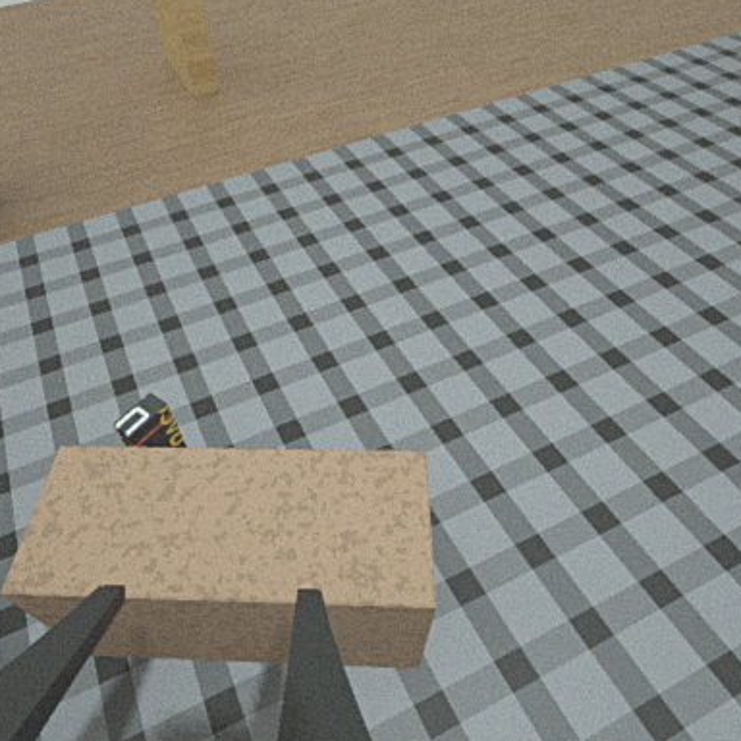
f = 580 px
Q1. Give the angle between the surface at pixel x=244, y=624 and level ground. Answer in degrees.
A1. 90

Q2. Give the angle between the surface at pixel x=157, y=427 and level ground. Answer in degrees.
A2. 89

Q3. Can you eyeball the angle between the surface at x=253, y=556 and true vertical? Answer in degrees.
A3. 90

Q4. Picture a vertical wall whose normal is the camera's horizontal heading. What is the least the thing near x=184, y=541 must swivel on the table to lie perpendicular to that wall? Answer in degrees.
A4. 90

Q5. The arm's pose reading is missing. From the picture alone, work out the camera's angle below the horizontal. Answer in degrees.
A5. 49

